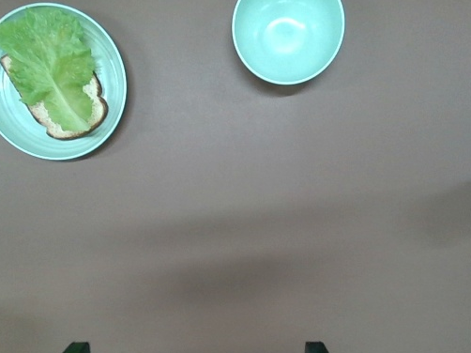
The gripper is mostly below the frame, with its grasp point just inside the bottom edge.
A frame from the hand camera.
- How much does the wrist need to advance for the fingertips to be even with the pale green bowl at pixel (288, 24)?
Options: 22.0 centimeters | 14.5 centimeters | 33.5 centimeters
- 33.5 centimeters
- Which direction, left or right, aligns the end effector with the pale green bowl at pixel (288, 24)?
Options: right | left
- right
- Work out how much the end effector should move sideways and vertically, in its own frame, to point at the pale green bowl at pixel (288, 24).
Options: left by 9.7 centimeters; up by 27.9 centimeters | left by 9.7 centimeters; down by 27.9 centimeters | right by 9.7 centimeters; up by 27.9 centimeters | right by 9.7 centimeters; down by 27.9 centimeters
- right by 9.7 centimeters; up by 27.9 centimeters
